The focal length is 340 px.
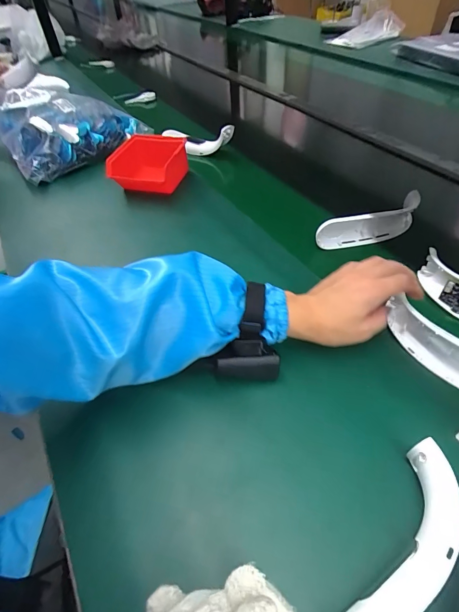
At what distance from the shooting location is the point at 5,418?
1.174 meters

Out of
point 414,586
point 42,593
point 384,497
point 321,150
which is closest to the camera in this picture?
point 414,586

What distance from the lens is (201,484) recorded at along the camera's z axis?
0.323 m

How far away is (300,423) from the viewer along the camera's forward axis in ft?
1.155

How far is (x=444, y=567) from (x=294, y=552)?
111mm

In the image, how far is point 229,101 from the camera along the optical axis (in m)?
2.507

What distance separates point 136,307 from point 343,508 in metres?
0.258

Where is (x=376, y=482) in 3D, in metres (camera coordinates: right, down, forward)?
(0.134, 0.161, 0.308)

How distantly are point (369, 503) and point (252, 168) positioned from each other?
0.680 meters

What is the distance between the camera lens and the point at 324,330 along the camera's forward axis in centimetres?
35.6

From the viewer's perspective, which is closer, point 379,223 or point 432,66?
point 379,223

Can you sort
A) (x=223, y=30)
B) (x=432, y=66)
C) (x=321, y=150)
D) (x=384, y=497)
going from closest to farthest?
(x=384, y=497) → (x=432, y=66) → (x=321, y=150) → (x=223, y=30)

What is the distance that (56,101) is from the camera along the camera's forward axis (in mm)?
760

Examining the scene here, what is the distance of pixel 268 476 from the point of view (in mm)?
327

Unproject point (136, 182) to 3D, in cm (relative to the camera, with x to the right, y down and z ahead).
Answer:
(-18.2, -24.2, 66.1)

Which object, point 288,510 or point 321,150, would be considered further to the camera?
point 321,150

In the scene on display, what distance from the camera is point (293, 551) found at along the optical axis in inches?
11.15

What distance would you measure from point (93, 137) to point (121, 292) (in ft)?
2.084

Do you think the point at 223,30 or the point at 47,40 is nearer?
the point at 47,40

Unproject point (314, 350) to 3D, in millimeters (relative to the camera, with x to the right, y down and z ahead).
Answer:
(103, 53, 409)

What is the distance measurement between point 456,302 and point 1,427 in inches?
53.94

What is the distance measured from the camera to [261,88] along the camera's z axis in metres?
1.108

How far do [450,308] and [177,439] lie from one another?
1.238 feet
